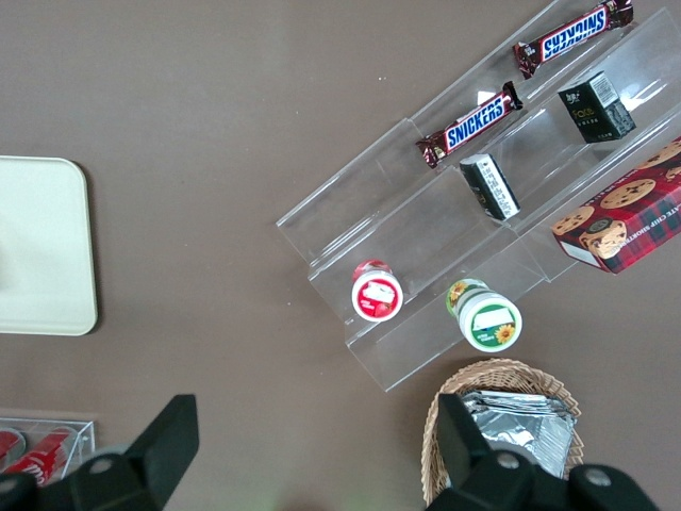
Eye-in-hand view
camera range to the surface at (465, 61)	55.7 centimetres.
the surface at (426, 214) camera depth	59.5 centimetres.
range offset the surface at (151, 407) behind the surface at (550, 197)	9.1 centimetres.
the surface at (547, 161) depth from viewpoint	58.3 centimetres.
